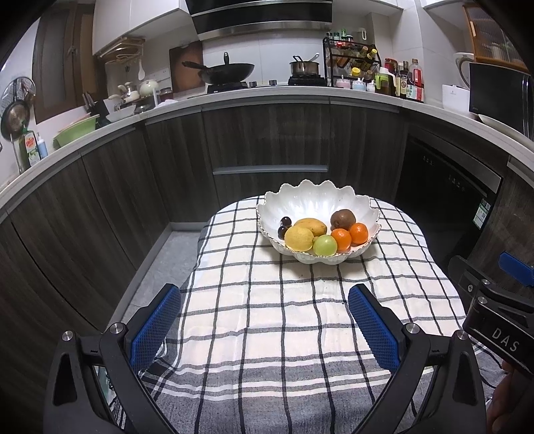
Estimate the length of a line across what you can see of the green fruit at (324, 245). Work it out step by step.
Physical size ≈ 4.9 cm
Edges: (313, 245), (337, 245)
Size in the image = 337 - 313 = 24 px
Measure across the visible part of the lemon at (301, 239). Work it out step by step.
Physical size ≈ 5.8 cm
Edges: (284, 236), (312, 241)
Size in the image = sqrt((312 - 284)^2 + (241 - 236)^2) = 28 px
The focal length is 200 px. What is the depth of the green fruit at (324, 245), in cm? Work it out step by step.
Depth = focal length * physical size / size in the image = 200 * 4.9 / 24 = 40.8 cm
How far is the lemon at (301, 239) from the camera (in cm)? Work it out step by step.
Depth = focal length * physical size / size in the image = 200 * 5.8 / 28 = 41.4 cm
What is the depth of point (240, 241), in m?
0.481
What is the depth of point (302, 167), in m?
0.973
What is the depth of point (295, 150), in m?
0.925
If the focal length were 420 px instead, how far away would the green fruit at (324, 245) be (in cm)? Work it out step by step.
Depth = focal length * physical size / size in the image = 420 * 4.9 / 24 = 85.8 cm
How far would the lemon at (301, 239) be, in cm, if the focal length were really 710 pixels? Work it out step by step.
Depth = focal length * physical size / size in the image = 710 * 5.8 / 28 = 147.1 cm
